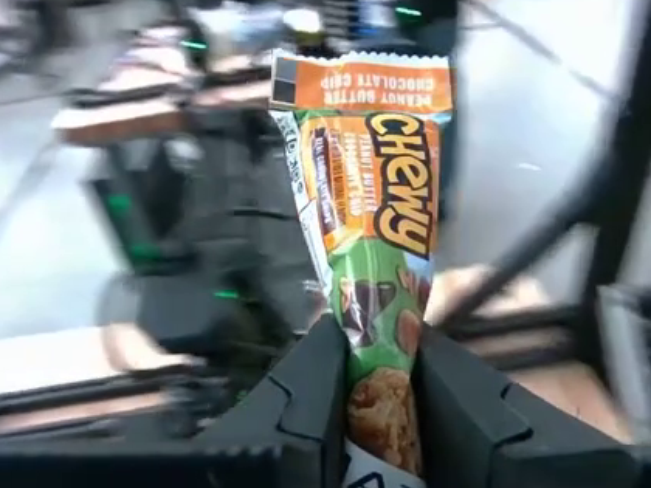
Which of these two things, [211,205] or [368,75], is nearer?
[368,75]

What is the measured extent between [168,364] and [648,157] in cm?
55.2

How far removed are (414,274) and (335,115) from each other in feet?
0.146

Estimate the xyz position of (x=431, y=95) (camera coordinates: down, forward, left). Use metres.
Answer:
(-0.037, 0.124, -0.026)

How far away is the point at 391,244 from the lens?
10.5cm

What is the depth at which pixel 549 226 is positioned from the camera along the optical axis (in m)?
0.473

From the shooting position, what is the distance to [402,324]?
9.8cm

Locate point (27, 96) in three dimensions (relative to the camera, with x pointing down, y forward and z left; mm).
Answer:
(-1243, 4297, 2521)

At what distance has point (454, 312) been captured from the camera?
1.814 feet

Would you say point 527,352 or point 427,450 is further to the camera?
point 527,352

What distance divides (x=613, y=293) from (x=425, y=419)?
1.632ft

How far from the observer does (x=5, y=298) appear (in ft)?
7.447

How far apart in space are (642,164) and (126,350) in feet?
2.018

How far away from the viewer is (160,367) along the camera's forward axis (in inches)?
24.21

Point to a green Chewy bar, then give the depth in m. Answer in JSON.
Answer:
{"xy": [371, 239], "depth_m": 0.106}

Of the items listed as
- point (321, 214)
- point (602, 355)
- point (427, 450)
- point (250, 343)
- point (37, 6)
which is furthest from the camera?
point (37, 6)

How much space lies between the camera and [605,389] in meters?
0.521

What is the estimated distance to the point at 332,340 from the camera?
91 mm
